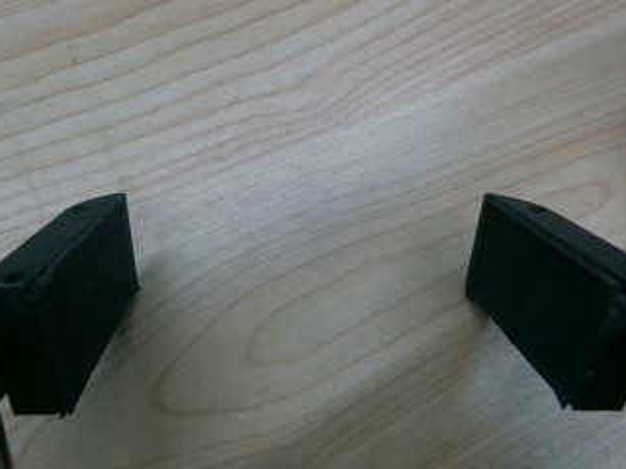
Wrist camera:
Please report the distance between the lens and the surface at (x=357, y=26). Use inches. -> 5.5 inches
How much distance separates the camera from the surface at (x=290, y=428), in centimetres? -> 9.0 centimetres
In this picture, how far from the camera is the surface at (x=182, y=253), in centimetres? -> 10.4 centimetres
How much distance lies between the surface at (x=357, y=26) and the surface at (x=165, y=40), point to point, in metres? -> 0.062 metres
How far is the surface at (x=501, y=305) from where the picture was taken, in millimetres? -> 88 millimetres
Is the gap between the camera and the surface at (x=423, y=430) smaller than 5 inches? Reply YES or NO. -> YES
